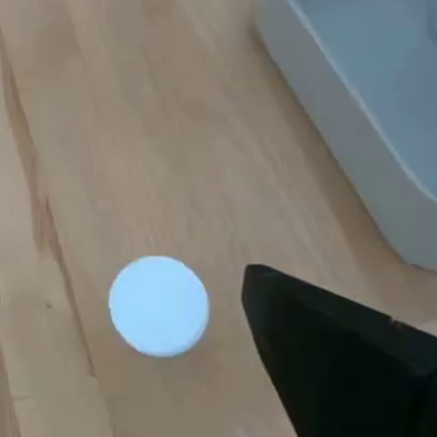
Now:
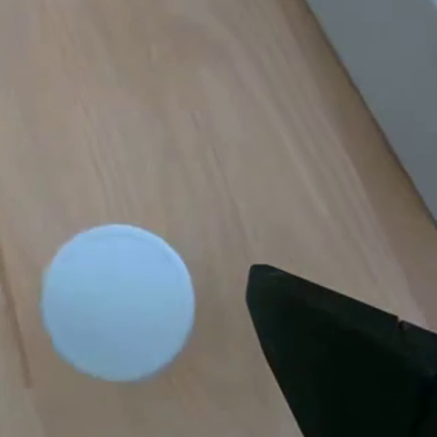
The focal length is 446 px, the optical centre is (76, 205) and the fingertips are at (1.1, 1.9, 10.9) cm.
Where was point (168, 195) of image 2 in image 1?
[192, 234]
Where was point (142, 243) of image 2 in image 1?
[174, 269]
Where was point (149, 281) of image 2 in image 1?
[177, 292]
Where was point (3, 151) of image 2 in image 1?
[67, 203]
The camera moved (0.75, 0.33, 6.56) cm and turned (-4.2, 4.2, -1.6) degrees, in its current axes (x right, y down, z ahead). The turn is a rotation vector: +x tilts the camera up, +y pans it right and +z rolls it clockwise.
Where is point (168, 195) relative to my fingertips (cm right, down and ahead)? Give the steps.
In image 1: (192, 234)
Lens distortion: small
Corrected for the turn = (192, 234) rotated by (4.2, -4.2, 1.6) degrees = (157, 204)
Parallax in x = 157 - 168 = -11 px
Pixels from centre = 157 - 76 = 81 px
Depth = (focal length · move right - pixels from centre · move ahead) / parallax = (446 · 0.75 - 81 · 6.56) / (-11) = (334.5 - 531.36) / (-11) = -196.86 / (-11) = 17.9 cm
Right of the camera = (x - centre x) · depth / focal length = (168 - 76) · 17.9 / 446 = 3.7 cm
Down from the camera = (y - centre y) · depth / focal length = (195 - 205) · 17.9 / 446 = -0.4 cm
From the fingertips = (right, down, depth) - fingertips = (3.7, -0.4, 17.9) - (1.1, 1.9, 10.9) = (2.6, -2.3, 7.0) cm
Would the fingertips close on that exact spot? no
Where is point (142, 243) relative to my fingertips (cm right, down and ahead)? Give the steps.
In image 1: (174, 269)
Lens distortion: small
Corrected for the turn = (174, 269) rotated by (4.2, -4.2, 1.6) degrees = (138, 237)
Parallax in y = 237 - 243 = -6 px, too small to triangulate
Depth ≈ 10.0 cm
Right of the camera = (x - centre x) · depth / focal length = (142 - 76) · 10.0 / 446 = 1.5 cm
Down from the camera = (y - centre y) · depth / focal length = (243 - 205) · 10.0 / 446 = 0.9 cm
From the fingertips = (right, down, depth) - fingertips = (1.5, 0.9, 10.0) - (1.1, 1.9, 10.9) = (0.4, -1.0, -0.9) cm
Would the fingertips close on that exact spot? maybe
